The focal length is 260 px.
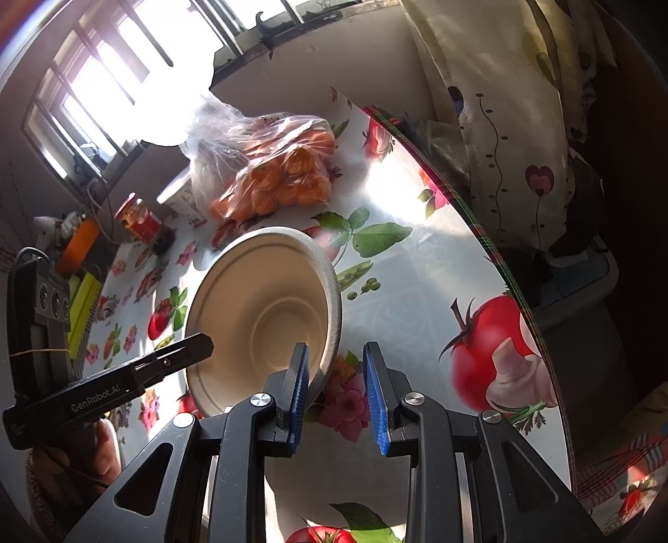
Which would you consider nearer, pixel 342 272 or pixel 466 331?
pixel 466 331

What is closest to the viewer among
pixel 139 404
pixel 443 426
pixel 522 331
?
pixel 443 426

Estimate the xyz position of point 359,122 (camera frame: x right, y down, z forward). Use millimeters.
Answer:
(35, -216, 294)

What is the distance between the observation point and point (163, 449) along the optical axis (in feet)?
0.167

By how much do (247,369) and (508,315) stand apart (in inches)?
7.04

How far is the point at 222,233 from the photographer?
1.145 feet

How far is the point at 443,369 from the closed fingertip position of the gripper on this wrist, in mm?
63

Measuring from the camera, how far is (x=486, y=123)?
0.234 meters

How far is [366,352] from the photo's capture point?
4.43 inches

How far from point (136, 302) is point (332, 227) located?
0.420 metres

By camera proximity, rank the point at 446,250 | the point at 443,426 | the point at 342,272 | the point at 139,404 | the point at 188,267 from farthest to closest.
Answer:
the point at 188,267 → the point at 139,404 → the point at 342,272 → the point at 446,250 → the point at 443,426

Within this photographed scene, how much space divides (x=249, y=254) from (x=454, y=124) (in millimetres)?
511

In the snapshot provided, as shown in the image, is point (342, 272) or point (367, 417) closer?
point (367, 417)

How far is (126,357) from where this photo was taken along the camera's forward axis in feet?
1.000

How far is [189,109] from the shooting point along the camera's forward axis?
0.536ft

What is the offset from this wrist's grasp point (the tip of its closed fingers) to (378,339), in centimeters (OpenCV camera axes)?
(2.7, -0.1, 3.1)

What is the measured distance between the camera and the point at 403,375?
0.093 m

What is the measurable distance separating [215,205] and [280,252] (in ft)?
0.689

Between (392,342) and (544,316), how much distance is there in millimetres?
448

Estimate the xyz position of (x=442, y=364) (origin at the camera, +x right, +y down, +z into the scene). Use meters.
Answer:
(0.063, 0.046, 0.133)

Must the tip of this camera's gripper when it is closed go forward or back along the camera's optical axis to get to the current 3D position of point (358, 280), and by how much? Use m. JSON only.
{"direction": "forward", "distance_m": 0.064}

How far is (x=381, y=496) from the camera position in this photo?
104mm

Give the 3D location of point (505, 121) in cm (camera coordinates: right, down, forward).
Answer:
(21.0, -19.8, 21.3)

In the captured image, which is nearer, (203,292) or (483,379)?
(483,379)

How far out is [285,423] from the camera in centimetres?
7.2

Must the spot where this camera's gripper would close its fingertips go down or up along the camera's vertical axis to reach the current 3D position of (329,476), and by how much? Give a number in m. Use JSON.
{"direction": "down", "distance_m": 0.078}

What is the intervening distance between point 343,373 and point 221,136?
11.95 inches
